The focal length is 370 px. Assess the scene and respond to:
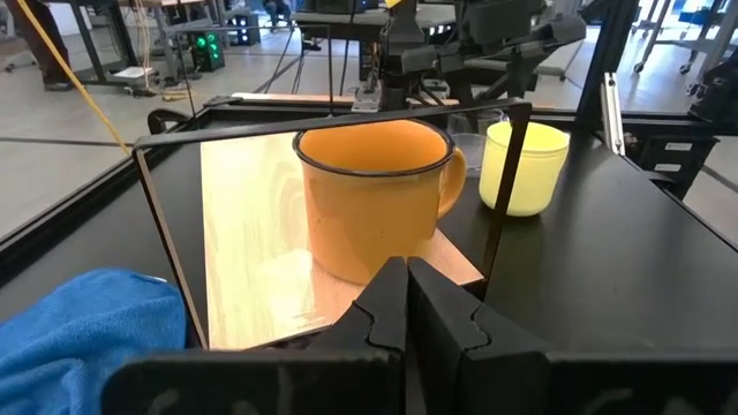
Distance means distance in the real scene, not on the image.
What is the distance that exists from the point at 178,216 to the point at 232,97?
18.46 inches

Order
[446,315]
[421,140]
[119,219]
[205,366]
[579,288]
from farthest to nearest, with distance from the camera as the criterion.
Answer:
[119,219] > [579,288] > [421,140] > [446,315] > [205,366]

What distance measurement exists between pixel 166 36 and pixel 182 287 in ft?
16.348

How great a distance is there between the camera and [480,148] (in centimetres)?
53.5

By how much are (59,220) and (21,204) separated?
8.327 ft

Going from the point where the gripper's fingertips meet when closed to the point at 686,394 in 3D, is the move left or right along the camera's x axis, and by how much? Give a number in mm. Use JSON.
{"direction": "right", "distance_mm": 21}

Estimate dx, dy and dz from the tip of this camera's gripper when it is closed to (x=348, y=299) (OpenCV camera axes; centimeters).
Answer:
(-2.6, 4.3, 15.3)

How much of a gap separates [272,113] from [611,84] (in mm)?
627

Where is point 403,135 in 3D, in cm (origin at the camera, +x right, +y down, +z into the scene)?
(2.3, -5.6, 27.7)

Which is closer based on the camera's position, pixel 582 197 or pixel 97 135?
pixel 582 197

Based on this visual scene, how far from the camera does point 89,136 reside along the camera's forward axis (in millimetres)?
3070

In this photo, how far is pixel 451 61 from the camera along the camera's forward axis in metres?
0.392

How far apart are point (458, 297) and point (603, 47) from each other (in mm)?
745

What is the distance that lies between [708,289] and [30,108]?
5065 mm

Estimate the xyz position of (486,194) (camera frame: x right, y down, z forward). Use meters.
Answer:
(0.136, -0.020, 0.444)

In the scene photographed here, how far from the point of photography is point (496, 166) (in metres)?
0.407

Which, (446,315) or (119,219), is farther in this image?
(119,219)

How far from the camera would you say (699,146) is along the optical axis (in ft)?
2.315

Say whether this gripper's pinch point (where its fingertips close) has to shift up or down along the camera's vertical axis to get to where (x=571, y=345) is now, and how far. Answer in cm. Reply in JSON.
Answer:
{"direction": "down", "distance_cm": 8.4}

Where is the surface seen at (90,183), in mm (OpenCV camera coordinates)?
(-365, -36, 479)

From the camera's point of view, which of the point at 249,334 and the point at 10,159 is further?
the point at 10,159

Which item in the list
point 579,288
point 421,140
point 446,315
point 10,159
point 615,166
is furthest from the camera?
point 10,159

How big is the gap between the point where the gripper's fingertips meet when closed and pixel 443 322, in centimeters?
4.2

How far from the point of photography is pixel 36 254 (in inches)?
14.86

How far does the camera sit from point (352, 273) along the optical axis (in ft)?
0.878

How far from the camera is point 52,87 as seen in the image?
4240 mm

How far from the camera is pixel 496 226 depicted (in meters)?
0.258
